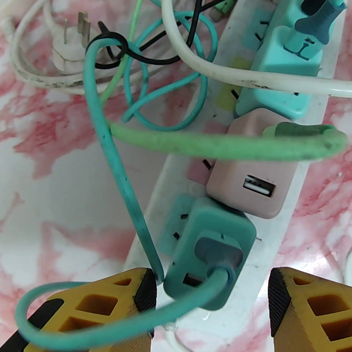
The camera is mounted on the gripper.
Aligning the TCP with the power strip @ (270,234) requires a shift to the right.
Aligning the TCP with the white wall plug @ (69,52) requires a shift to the left.
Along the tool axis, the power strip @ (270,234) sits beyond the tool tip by 4.4 centimeters.
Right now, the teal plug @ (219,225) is 1.9 centimeters from the gripper tips.
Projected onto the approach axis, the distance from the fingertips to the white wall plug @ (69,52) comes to 9.7 centimeters.
